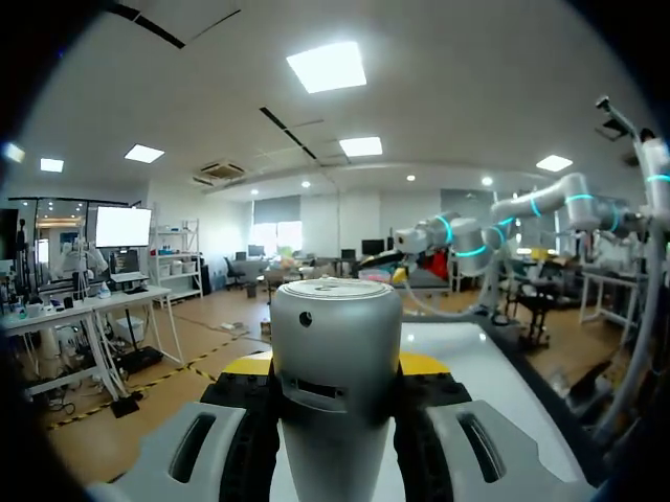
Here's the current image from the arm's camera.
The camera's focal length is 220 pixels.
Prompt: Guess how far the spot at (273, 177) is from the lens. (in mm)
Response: Seen from the camera, the spot at (273, 177) lies at a depth of 4237 millimetres.

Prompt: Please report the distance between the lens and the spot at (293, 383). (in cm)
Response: The camera is separated from the spot at (293, 383) by 7.1 centimetres.

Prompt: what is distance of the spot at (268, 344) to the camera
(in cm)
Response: The z-distance from the camera to the spot at (268, 344) is 229.4 centimetres.

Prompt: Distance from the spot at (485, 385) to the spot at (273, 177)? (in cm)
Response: The real-world distance between the spot at (273, 177) and the spot at (485, 385) is approximately 467.6 centimetres.

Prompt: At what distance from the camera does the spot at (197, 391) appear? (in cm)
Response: Relative to the camera, the spot at (197, 391) sits at a depth of 122.0 centimetres.

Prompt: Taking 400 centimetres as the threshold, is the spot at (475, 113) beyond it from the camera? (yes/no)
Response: No

